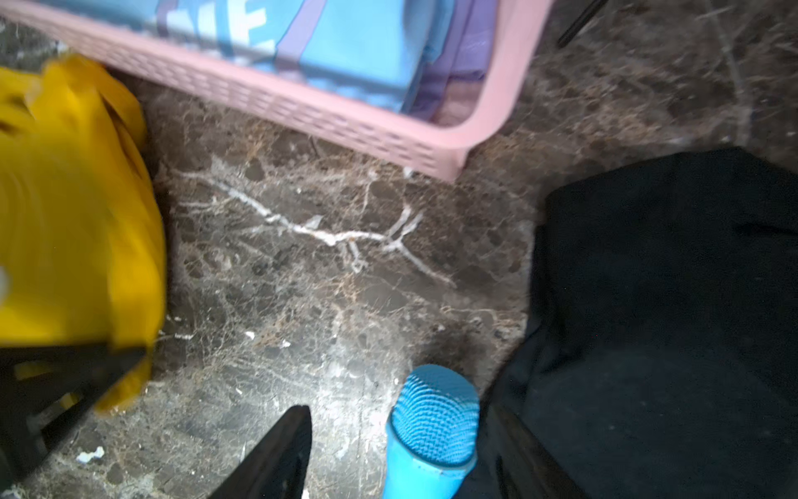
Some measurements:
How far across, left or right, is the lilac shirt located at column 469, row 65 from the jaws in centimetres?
right by 4
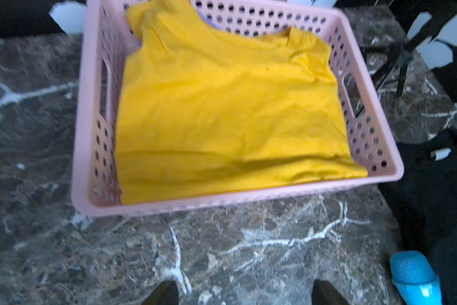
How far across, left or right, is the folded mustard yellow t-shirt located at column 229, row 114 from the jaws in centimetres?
left by 2
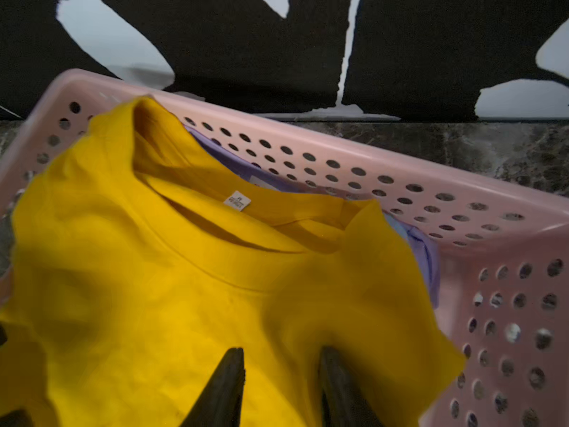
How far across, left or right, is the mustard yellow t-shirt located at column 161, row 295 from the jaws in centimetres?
left by 7
